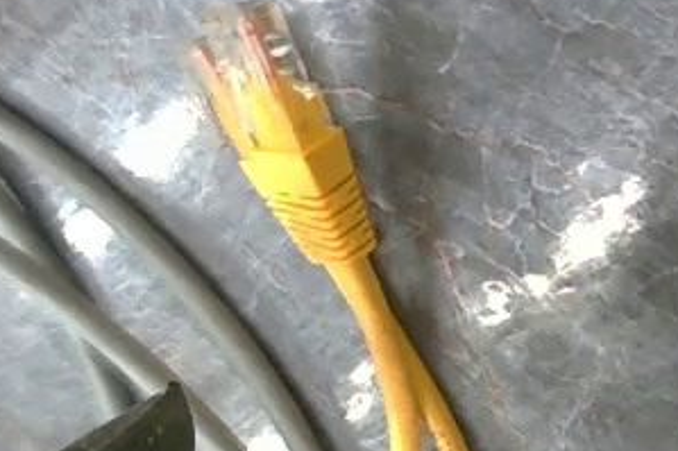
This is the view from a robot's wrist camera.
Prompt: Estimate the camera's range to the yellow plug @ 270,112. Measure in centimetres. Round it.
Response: 15 cm

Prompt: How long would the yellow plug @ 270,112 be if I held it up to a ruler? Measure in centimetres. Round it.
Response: 5 cm

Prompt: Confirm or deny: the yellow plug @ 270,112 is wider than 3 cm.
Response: Nope

